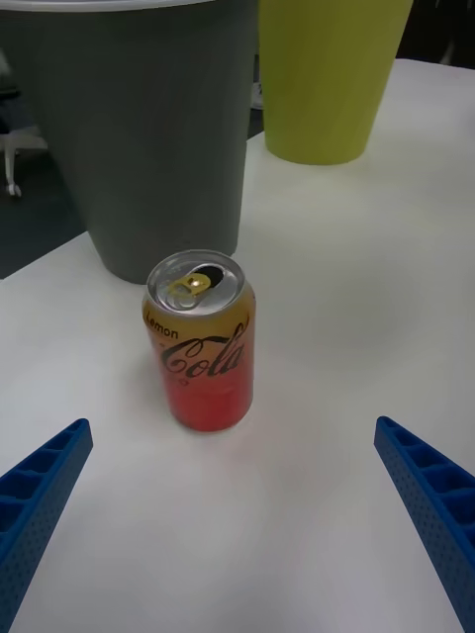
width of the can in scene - 6.0 cm
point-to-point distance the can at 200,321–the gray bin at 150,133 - 15.8 cm
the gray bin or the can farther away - the gray bin
